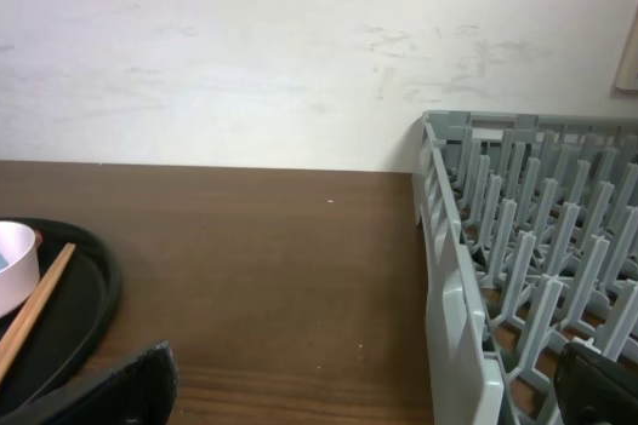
Question: What left-right shift would put the TCP in line with the chopstick in m?
Answer: Left by 0.259 m

Question: If the hand keeps moving straight where it points, how far until the fingertips are level with the chopstick in m?
Answer: Approximately 0.145 m

